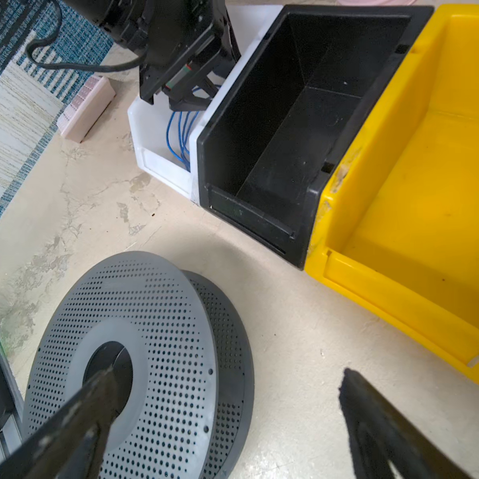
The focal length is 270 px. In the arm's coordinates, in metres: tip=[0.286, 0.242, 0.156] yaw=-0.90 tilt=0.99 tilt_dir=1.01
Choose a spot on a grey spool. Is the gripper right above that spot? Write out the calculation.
Grey spool: pixel (139, 303)
Going straight down, the gripper lands at: (304, 379)
Error right in the image: about -0.113 m
Error up in the image: about 0.052 m
Image right, in the arm's axes = (cos(yaw), sin(yaw)) = (cos(-0.90), sin(-0.90)) = (0.622, -0.783)
Image up, in the arm's axes = (-sin(yaw), cos(yaw)) = (0.783, 0.622)
Move = error right * image right + error up * image up = -0.113 * (0.622, -0.783) + 0.052 * (0.783, 0.622) = (-0.030, 0.121) m
Target = tip + move = (0.286, 0.242) + (-0.030, 0.121) = (0.256, 0.363) m
Length of the move = sqrt((-0.030)^2 + 0.121^2) = 0.125 m
Lined up (within 0.02 m)? 0.125 >= 0.02, so no
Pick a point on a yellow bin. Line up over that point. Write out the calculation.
Yellow bin: pixel (464, 233)
Going straight down, the gripper lands at: (304, 379)
Error right in the image: about 0.126 m
Error up in the image: about 0.088 m
Image right, in the arm's axes = (cos(yaw), sin(yaw)) = (cos(-0.90), sin(-0.90)) = (0.622, -0.783)
Image up, in the arm's axes = (-sin(yaw), cos(yaw)) = (0.783, 0.622)
Move = error right * image right + error up * image up = 0.126 * (0.622, -0.783) + 0.088 * (0.783, 0.622) = (0.147, -0.044) m
Target = tip + move = (0.286, 0.242) + (0.147, -0.044) = (0.433, 0.198) m
Length of the move = sqrt(0.147^2 + (-0.044)^2) = 0.153 m
Lined up to begin with (within 0.02 m)? 0.153 >= 0.02, so no
